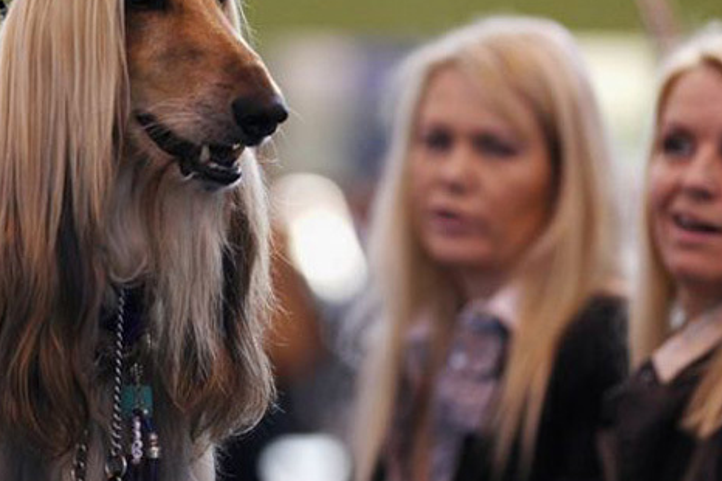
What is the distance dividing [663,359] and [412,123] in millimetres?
1627

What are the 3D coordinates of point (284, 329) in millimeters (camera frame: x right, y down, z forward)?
(-218, 253, 10013)

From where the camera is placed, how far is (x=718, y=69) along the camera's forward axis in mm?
5949

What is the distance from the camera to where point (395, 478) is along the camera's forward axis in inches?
278

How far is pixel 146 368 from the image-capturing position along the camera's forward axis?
13.4 feet

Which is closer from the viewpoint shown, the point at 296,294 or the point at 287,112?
the point at 287,112

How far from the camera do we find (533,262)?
6974 millimetres

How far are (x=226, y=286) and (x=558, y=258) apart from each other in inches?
109

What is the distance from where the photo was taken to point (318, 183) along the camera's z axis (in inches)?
865

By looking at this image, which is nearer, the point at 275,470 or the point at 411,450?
the point at 411,450

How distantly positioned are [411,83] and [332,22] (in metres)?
19.4

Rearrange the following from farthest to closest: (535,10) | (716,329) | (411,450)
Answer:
(535,10), (411,450), (716,329)

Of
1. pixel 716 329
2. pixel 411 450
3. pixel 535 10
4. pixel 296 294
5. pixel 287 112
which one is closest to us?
pixel 287 112

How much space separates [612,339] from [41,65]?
9.72 ft

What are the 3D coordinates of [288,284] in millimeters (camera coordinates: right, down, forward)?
(-214, 131, 10489)

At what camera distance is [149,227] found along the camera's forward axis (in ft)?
13.4

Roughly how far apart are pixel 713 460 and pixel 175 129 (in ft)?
5.46

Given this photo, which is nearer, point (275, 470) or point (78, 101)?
point (78, 101)

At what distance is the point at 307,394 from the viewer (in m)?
12.4

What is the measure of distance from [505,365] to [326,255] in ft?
34.7

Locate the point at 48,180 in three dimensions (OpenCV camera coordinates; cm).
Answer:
(-35, -7, 390)

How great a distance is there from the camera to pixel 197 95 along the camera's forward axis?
3950 millimetres

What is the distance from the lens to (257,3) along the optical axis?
25997 millimetres
